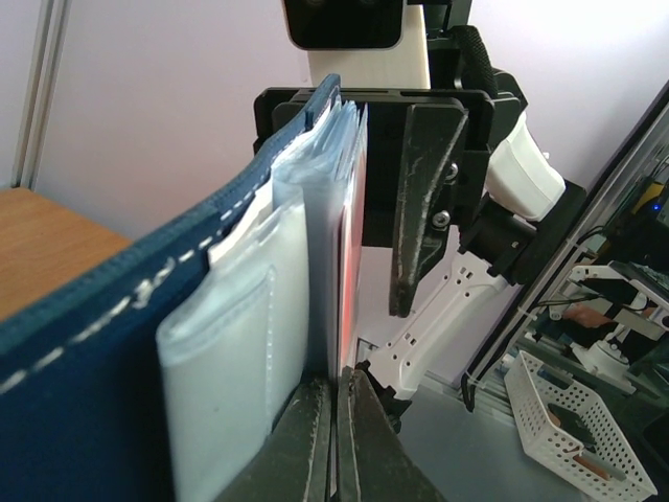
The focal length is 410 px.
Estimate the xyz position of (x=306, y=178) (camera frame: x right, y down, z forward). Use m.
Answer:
(-0.005, -0.015, 0.090)

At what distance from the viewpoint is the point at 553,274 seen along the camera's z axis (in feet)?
2.455

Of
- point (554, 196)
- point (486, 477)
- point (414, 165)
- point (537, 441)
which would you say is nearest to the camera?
point (414, 165)

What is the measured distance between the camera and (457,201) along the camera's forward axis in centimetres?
19.3

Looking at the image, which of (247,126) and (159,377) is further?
(247,126)

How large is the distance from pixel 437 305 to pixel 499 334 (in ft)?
1.252

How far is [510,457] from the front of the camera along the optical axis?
2.409 ft

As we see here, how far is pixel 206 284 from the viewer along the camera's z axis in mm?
66

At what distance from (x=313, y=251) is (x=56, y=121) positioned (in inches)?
35.51

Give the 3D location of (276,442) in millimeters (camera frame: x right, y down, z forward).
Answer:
(-8, 30, 63)

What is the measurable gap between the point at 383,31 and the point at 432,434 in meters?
0.693

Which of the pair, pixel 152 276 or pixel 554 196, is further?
pixel 554 196

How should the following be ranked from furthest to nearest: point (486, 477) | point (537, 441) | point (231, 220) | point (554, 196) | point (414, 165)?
1. point (537, 441)
2. point (486, 477)
3. point (554, 196)
4. point (414, 165)
5. point (231, 220)

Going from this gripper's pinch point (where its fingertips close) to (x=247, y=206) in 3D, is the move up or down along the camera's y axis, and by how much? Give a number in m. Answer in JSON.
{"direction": "up", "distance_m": 0.042}

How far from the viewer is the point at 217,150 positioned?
0.761m

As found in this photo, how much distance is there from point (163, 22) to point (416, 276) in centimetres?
77.6

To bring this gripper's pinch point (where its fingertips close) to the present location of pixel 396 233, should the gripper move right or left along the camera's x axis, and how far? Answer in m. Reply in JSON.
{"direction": "right", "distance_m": 0.019}

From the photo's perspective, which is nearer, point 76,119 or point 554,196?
point 554,196

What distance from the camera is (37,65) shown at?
732mm

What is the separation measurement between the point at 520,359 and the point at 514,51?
2.179ft

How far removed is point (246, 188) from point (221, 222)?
0.010 metres

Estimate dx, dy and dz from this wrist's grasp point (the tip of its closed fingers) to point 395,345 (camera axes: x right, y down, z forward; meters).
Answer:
(0.079, 0.087, 0.413)

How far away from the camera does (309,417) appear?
7.1 centimetres

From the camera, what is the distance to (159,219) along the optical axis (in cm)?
81.6

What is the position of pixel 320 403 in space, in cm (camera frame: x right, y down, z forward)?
(-0.2, 3.0, 7.9)

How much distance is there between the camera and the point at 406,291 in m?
0.112

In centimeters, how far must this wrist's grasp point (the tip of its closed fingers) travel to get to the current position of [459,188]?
12.7
